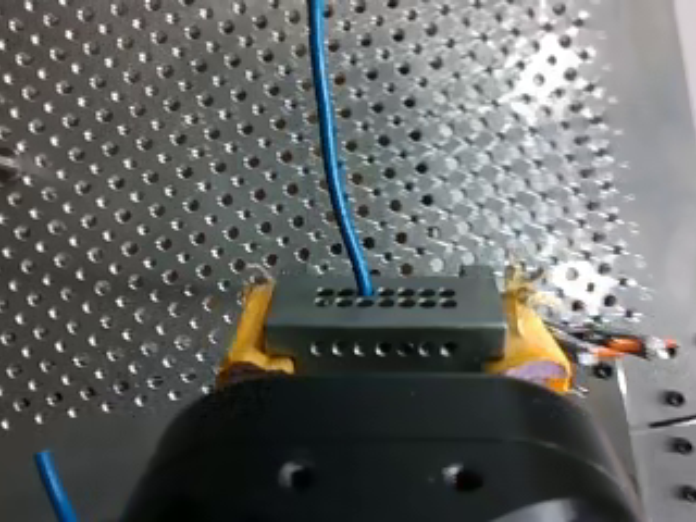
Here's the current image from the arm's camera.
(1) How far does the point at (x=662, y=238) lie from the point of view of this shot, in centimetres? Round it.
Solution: approx. 39 cm
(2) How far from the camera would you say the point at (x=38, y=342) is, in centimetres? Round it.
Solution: approx. 40 cm
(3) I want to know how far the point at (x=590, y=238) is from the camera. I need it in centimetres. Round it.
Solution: approx. 39 cm
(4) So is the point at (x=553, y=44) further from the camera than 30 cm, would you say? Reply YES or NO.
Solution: YES
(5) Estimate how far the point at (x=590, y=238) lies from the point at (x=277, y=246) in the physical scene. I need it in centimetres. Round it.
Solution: approx. 19 cm
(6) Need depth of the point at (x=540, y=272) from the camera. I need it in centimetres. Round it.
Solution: approx. 37 cm
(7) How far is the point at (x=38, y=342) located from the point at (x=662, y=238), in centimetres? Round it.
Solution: approx. 38 cm
